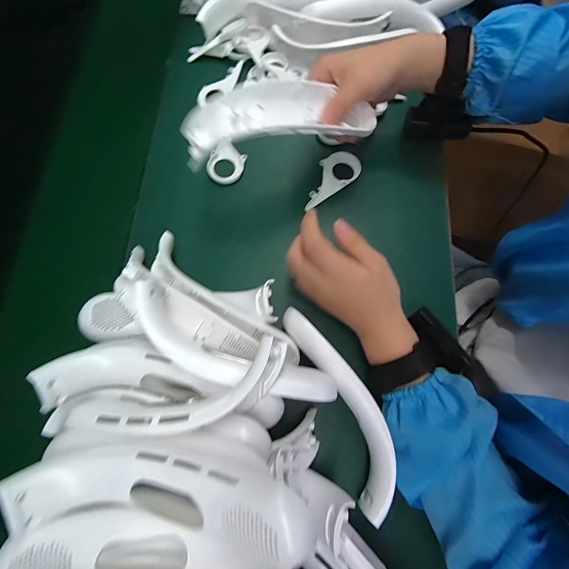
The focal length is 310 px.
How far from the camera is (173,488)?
0.205 meters

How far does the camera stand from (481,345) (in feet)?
1.174

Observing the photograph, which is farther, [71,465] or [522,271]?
[522,271]

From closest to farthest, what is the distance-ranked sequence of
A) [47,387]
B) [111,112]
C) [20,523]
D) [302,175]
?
[20,523] → [47,387] → [302,175] → [111,112]

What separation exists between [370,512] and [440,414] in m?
0.106

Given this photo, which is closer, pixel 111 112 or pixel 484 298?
pixel 484 298

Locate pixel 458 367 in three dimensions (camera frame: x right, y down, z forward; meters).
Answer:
(0.167, 0.079, 0.301)

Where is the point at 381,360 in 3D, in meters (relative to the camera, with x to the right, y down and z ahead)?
(0.093, 0.073, 0.302)

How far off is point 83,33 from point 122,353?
749 mm

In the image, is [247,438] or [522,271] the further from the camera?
[522,271]

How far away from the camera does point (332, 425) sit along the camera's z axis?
0.340 m

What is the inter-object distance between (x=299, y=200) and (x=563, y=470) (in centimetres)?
36.4

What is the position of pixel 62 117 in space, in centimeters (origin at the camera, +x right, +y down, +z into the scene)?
(-50.4, -37.8, 71.4)

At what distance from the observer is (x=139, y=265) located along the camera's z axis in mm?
316

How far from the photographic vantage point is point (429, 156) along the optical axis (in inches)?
16.30

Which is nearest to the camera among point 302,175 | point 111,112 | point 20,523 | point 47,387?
point 20,523

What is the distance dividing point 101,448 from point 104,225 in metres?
0.665

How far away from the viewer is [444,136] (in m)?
0.369

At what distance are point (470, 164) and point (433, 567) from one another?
0.627m

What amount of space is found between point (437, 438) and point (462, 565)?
0.327ft

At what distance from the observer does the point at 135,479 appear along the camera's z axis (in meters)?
0.220

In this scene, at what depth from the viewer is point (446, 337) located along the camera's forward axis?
31.8 centimetres

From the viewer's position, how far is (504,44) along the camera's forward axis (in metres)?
0.298
